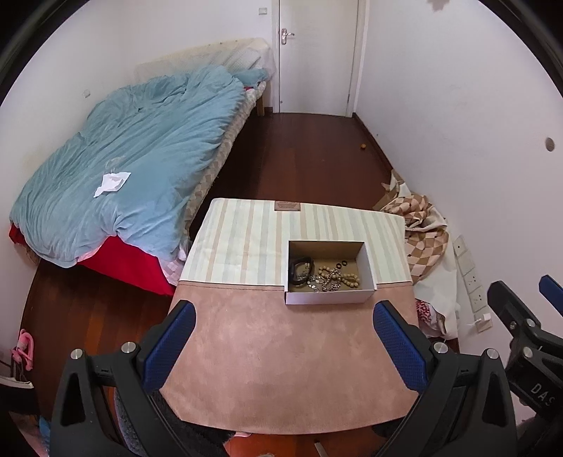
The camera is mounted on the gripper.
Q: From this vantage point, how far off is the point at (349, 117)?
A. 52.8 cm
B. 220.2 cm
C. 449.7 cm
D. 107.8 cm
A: B.
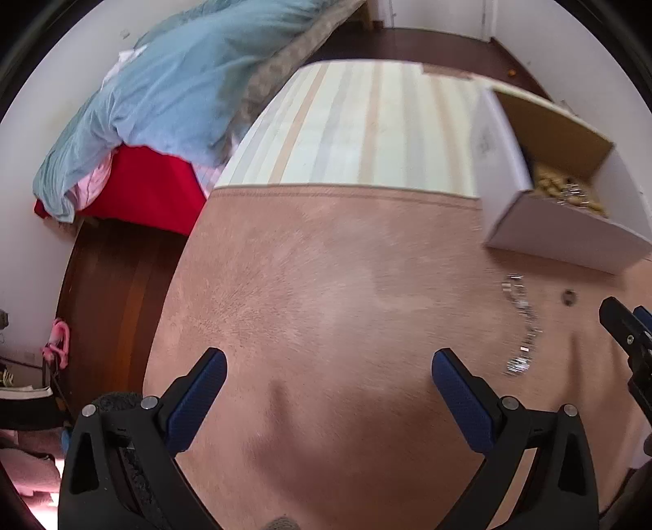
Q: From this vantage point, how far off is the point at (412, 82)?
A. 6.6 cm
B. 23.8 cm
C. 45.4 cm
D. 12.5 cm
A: B.
